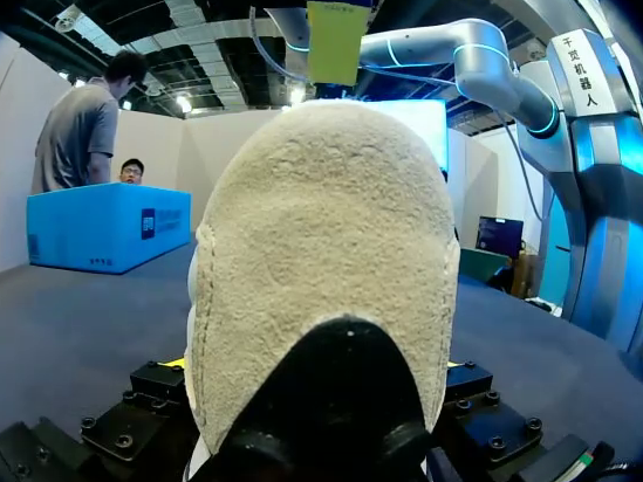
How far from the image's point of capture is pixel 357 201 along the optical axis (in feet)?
0.204

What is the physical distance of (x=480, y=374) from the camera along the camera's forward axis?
7.7 centimetres

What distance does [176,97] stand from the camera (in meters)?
3.896

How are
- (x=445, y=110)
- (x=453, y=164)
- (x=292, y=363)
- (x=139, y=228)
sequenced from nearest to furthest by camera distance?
(x=292, y=363)
(x=139, y=228)
(x=445, y=110)
(x=453, y=164)

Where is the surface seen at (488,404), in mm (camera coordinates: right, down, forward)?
(64, 60, 62)

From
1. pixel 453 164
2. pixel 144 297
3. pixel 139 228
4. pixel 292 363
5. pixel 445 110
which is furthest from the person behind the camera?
pixel 453 164

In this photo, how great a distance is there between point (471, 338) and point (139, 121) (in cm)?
288.5

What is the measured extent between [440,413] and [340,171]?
87mm

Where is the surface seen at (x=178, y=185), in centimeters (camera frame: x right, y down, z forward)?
(-150.1, -61.3, 226.8)

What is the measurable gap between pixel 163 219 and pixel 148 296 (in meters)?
0.278

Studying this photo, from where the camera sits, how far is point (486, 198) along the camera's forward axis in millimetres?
2412

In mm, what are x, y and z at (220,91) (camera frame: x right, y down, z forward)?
(-1887, -2907, 3849)

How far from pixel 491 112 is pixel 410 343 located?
417.2cm

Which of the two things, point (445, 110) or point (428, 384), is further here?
point (445, 110)

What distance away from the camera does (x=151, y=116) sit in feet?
6.230

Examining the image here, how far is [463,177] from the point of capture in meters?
2.243

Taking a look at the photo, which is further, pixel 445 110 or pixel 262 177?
pixel 445 110

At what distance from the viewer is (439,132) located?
1557 mm

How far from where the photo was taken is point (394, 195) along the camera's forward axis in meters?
0.063

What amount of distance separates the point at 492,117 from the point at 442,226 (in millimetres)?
4215

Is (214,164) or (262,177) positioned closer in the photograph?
(262,177)

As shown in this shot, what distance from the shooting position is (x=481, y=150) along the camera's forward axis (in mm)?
2328

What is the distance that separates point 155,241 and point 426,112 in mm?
1892
